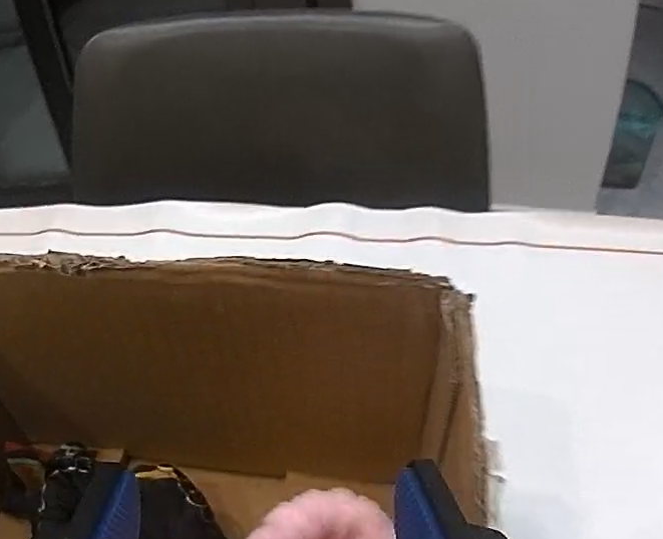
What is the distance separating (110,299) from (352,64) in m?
0.344

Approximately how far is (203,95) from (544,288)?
0.323 m

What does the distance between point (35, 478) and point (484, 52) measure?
118.2cm

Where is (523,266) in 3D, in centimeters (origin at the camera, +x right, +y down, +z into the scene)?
(13.5, -0.3, 42.3)

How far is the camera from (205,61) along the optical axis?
50.9 cm

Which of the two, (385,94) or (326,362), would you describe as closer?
(326,362)

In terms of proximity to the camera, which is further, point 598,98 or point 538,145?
point 538,145

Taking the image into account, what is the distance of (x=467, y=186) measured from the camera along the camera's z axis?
1.693 feet

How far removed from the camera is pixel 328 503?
236mm

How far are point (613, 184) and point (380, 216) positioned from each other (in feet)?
4.699

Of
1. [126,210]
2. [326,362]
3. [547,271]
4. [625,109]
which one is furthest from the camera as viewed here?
[625,109]

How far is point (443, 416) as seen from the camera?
203 millimetres

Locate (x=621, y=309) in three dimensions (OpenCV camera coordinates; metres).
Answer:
(0.200, 0.024, 0.392)

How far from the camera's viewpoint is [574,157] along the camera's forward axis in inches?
53.21

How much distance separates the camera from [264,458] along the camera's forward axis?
0.946 feet

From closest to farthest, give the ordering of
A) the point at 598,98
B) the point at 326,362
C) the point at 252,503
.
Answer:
the point at 326,362
the point at 252,503
the point at 598,98

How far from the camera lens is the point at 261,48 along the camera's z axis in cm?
50.2

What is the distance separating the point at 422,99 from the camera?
49.8 cm

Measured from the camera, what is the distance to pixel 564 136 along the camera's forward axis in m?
1.317

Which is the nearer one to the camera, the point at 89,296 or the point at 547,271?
the point at 89,296

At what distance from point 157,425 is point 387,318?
0.437 ft

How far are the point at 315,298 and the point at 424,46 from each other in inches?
13.54

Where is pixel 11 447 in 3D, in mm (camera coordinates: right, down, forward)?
(-173, 96, 294)
